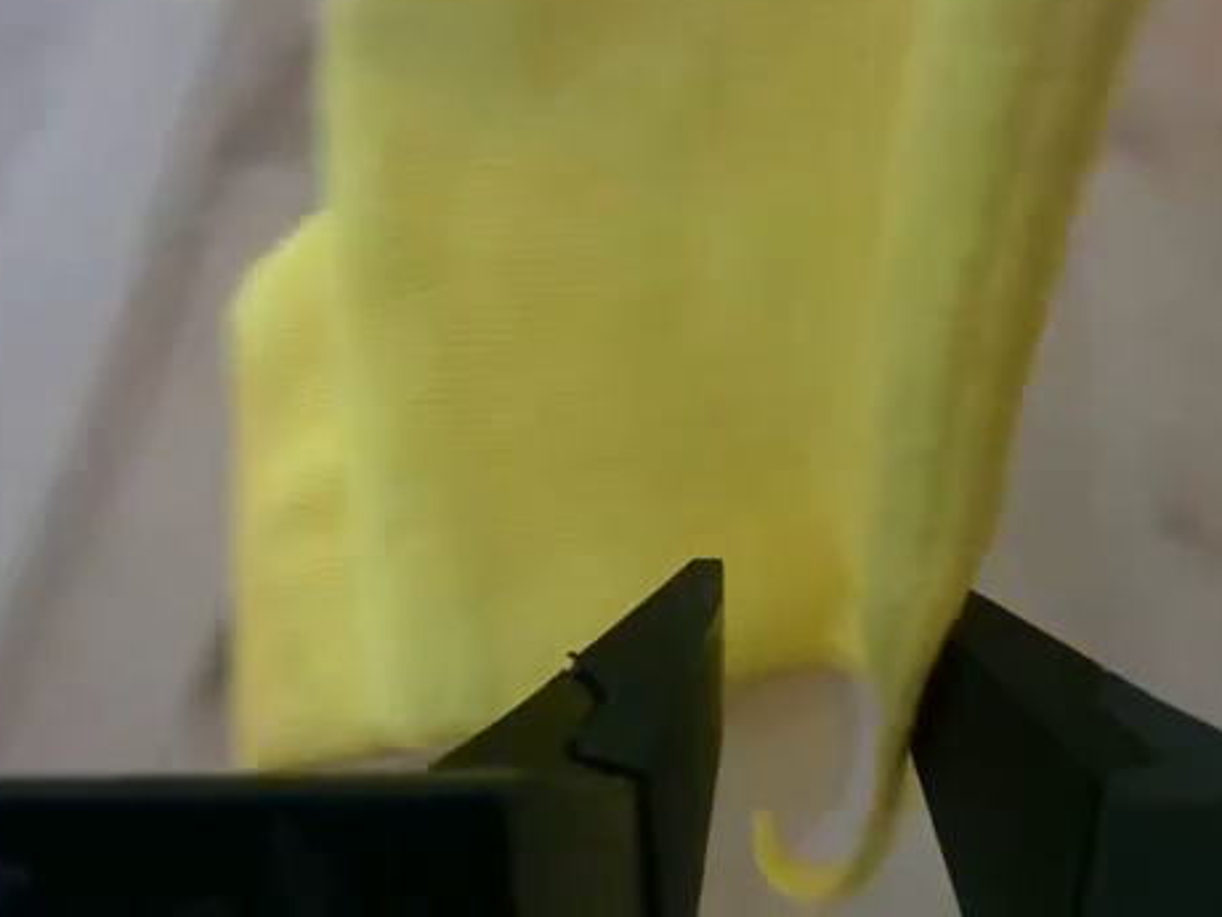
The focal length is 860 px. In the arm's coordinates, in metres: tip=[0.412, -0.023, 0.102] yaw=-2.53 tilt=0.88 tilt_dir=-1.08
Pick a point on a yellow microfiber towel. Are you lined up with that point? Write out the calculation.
Yellow microfiber towel: pixel (638, 320)
Going straight down, the gripper lands at: (721, 739)
Error right in the image ≈ -0.024 m
Error up in the image ≈ 0.078 m
Image right, in the arm's axes = (cos(yaw), sin(yaw)) = (cos(-2.53), sin(-2.53)) = (-0.819, -0.574)
Image up, in the arm's axes = (-sin(yaw), cos(yaw)) = (0.574, -0.819)
Move = error right × image right + error up × image up = -0.024 × (-0.819, -0.574) + 0.078 × (0.574, -0.819) = (0.064, -0.050) m
New position = tip + move = (0.412, -0.023) + (0.064, -0.050) = (0.476, -0.073) m
Length of the move = √(0.064² + (-0.050)²) = 0.081 m
Lined up (within 0.02 m)? 0.081 ≥ 0.02, so no
